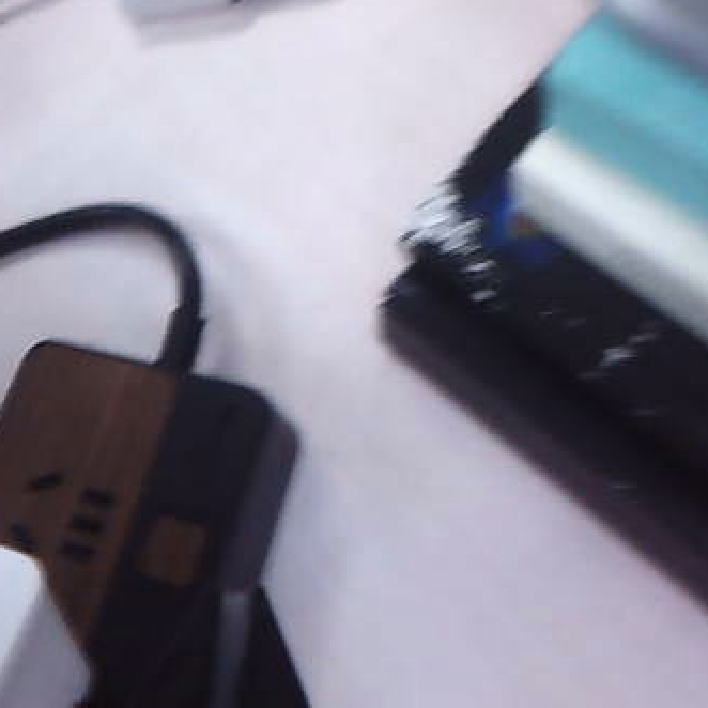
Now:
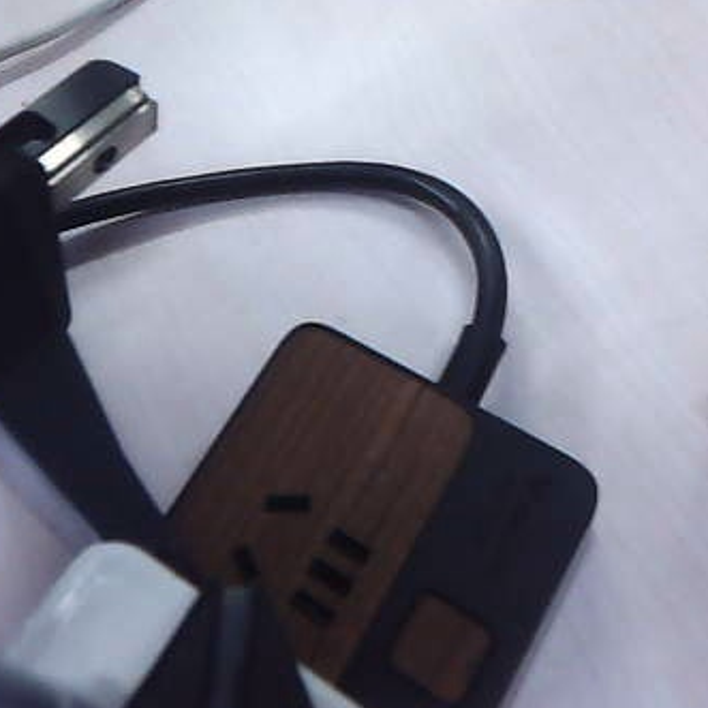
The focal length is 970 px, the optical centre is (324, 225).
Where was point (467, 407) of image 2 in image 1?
[173, 373]
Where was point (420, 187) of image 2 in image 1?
[124, 216]
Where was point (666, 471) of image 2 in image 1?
[349, 384]
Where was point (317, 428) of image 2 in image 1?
[59, 420]
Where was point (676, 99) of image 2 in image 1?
[317, 102]
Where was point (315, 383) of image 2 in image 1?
[53, 387]
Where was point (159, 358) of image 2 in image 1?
out of view
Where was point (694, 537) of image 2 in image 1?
[375, 427]
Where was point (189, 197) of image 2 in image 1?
out of view
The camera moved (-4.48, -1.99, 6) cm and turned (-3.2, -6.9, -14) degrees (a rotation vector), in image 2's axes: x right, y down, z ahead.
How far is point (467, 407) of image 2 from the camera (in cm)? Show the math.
In image 1: (173, 373)
Lens distortion: small
Without the rotation = (173, 373) rotated by (3.2, 6.9, 14) degrees = (266, 291)
Disparity in x = 266 - 467 = -201 px
Pixels from centre = 266 - 324 = -58 px
Depth = (focal length · move right - pixels from centre · move ahead) / disparity = (970 · (-4.48) - (-58) · 6) / (-201) = (-4345.6 - (-348)) / (-201) = -3997.6 / (-201) = 19.9 cm
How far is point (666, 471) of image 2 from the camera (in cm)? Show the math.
In image 1: (349, 384)
Lens distortion: small
Without the rotation = (349, 384) rotated by (3.2, 6.9, 14) degrees = (432, 346)
Disparity in x = 432 - 666 = -234 px
Pixels from centre = 432 - 324 = 108 px
Depth = (focal length · move right - pixels from centre · move ahead) / disparity = (970 · (-4.48) - 108 · 6) / (-234) = (-4345.6 - 648) / (-234) = -4993.6 / (-234) = 21.3 cm
